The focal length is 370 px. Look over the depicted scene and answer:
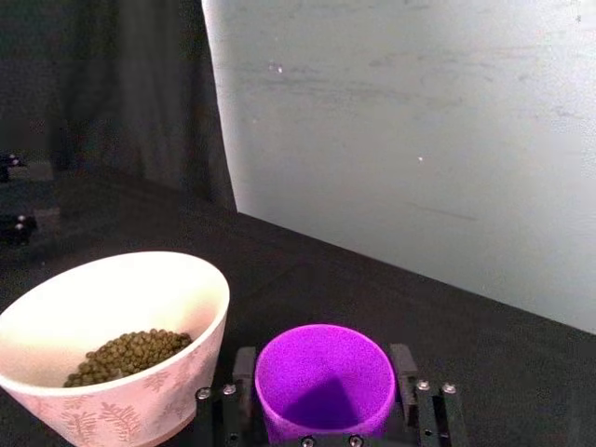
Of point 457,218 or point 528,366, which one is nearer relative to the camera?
point 528,366

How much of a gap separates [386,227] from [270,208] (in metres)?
0.323

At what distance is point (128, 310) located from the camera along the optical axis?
0.924ft

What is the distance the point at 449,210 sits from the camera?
2.134 ft

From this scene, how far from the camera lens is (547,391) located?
0.258 m

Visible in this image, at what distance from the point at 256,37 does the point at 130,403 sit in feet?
2.574

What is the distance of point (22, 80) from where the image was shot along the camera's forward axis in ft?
2.268

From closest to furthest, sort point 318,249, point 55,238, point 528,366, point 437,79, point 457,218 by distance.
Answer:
point 528,366 → point 318,249 → point 55,238 → point 437,79 → point 457,218

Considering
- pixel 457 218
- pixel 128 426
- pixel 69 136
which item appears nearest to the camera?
pixel 128 426

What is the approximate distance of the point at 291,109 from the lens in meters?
0.792

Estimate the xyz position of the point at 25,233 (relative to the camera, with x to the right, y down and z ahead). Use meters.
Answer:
(-0.219, 0.007, 0.293)

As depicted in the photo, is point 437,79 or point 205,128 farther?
point 205,128

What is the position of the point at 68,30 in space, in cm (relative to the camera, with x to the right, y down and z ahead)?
(-43.9, -37.2, 69.7)

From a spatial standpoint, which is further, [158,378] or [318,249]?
[318,249]

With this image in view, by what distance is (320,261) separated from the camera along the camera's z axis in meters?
0.414

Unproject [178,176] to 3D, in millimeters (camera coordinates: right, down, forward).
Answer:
(-290, -116, 894)

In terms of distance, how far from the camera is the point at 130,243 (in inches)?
18.63

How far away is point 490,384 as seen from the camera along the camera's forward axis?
0.266 meters

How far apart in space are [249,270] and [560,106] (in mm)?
481

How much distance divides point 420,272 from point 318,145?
0.335m

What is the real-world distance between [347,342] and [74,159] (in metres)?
0.821

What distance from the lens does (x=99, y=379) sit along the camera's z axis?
24.8 cm

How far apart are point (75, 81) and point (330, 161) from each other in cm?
54.0
